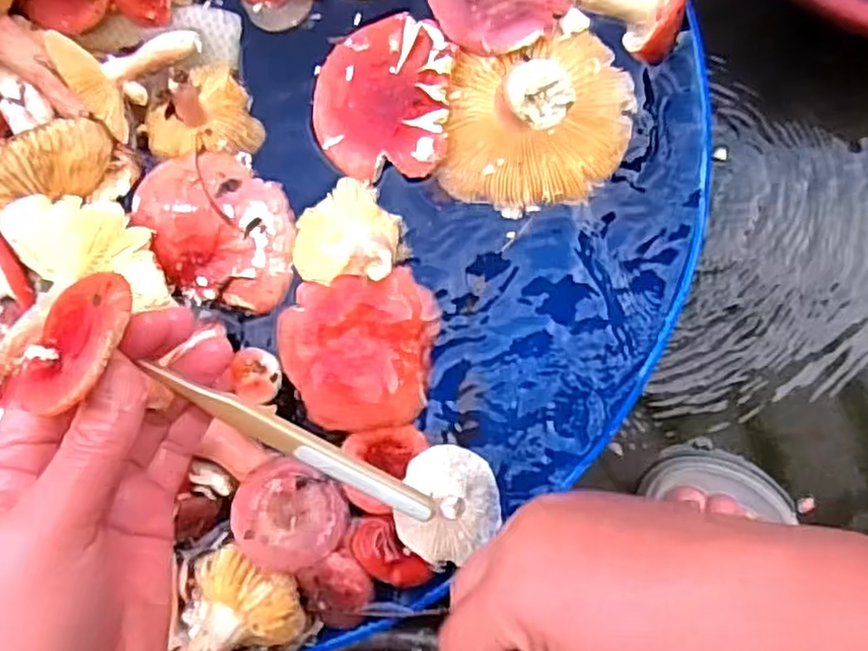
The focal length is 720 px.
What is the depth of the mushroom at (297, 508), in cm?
37.4
